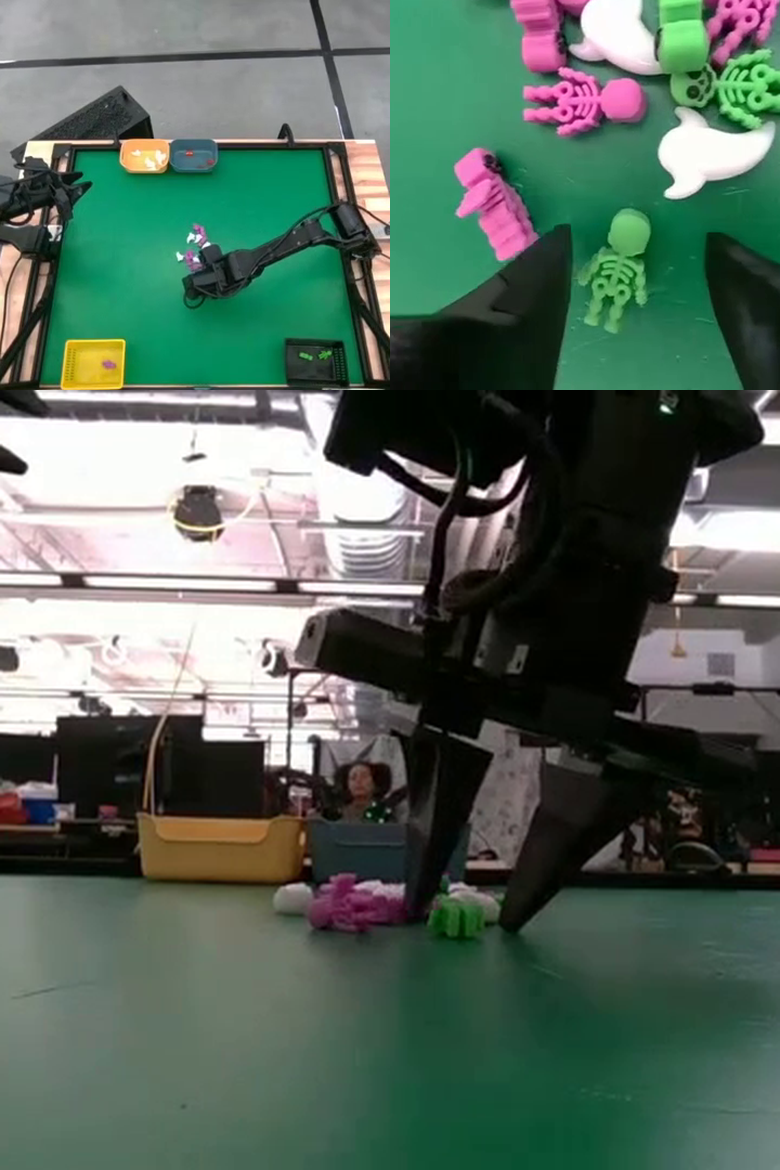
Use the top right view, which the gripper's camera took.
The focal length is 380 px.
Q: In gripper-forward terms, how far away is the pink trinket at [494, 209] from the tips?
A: 9 mm
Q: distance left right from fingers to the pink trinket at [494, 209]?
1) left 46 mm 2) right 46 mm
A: 1
